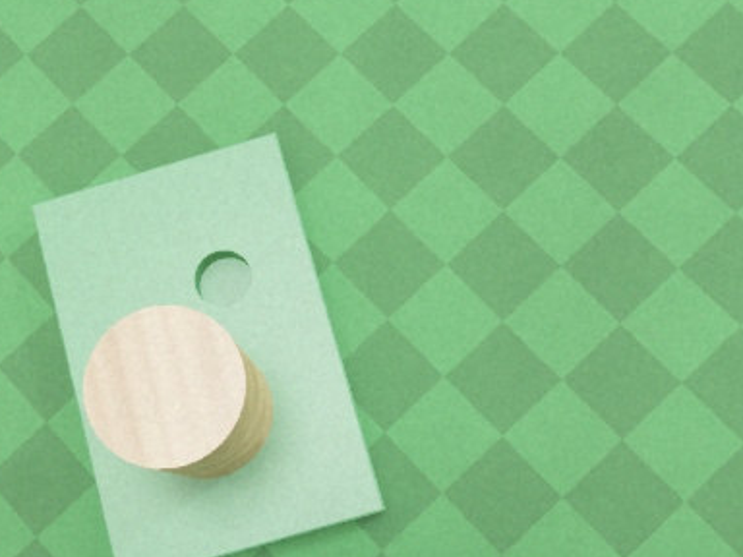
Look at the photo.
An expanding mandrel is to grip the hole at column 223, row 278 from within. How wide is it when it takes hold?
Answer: 1.3 cm
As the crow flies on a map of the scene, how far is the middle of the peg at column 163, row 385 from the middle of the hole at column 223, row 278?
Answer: 3.0 cm
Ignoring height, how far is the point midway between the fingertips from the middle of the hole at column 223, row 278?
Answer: 8.1 cm
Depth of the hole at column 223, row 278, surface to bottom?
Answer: 0.7 cm
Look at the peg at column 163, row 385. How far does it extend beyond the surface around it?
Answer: 4.0 cm
